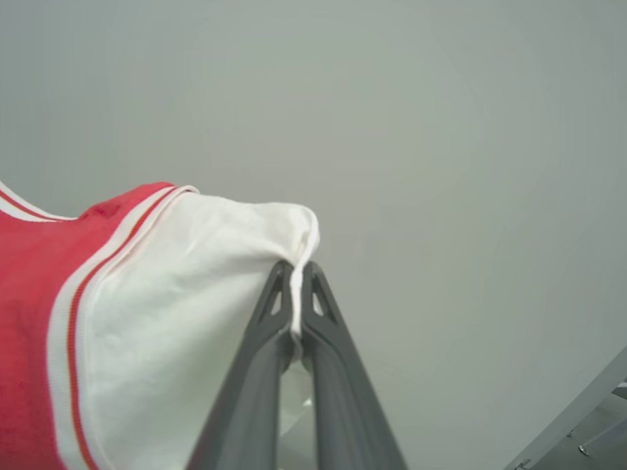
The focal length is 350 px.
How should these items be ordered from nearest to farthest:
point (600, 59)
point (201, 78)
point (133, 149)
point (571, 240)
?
point (600, 59) → point (571, 240) → point (201, 78) → point (133, 149)

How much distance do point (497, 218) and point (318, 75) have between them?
0.242 metres

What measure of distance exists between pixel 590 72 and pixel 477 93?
9.0 cm

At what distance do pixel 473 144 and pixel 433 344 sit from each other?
239 mm

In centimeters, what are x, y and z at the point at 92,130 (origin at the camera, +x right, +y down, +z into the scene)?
(-31.9, -15.2, 46.8)

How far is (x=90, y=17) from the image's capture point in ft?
1.404

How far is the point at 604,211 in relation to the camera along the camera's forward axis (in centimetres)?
34.4

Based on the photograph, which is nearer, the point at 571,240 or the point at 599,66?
the point at 599,66

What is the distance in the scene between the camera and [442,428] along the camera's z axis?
0.474 metres

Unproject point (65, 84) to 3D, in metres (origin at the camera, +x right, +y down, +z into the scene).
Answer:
(-0.353, -0.216, 0.457)

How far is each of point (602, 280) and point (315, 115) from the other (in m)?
0.342

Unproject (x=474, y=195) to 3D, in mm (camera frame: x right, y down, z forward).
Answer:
(166, -41, 369)

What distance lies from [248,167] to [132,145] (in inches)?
7.07

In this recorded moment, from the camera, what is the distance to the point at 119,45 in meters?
0.428

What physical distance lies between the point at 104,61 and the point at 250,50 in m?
0.217

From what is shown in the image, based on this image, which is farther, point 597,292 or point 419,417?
point 419,417

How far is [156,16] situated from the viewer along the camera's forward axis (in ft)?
1.312

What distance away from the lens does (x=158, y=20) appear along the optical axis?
40.1cm

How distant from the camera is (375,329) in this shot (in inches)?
17.57

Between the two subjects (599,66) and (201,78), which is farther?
(201,78)

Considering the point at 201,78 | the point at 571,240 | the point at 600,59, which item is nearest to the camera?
the point at 600,59

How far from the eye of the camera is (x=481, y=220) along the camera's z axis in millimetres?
375

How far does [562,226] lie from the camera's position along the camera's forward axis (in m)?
0.358
